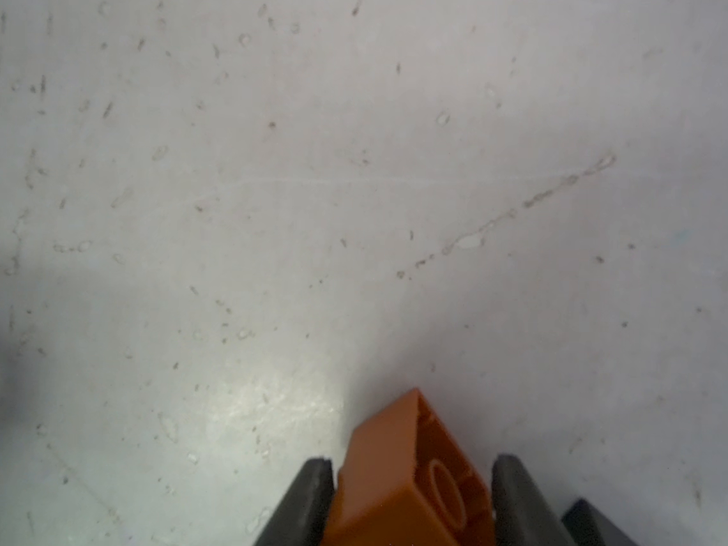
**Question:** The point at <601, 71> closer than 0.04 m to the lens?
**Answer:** No.

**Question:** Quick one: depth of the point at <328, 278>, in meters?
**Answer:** 0.106 m.

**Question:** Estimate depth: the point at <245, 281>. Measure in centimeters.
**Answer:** 10.9 cm or so.

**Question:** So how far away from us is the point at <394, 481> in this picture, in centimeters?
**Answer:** That's 7.9 cm.

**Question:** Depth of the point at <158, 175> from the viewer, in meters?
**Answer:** 0.108 m or so.

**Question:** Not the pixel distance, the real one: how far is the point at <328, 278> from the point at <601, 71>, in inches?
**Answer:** Roughly 3.0 in.

